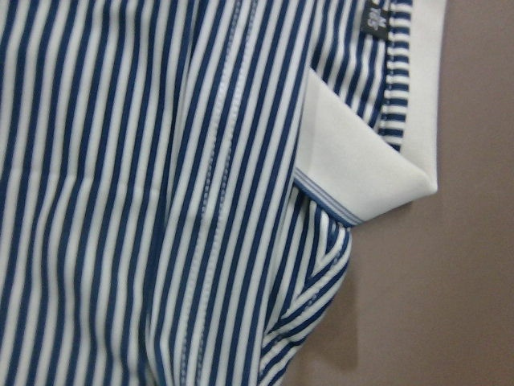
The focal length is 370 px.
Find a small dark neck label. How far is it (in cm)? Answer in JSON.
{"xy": [373, 23], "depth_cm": 16.2}
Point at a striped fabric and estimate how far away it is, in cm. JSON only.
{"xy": [172, 255], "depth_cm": 13.9}
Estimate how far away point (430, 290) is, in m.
0.17
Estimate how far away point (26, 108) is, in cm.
13.0
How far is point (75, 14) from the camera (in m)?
0.14
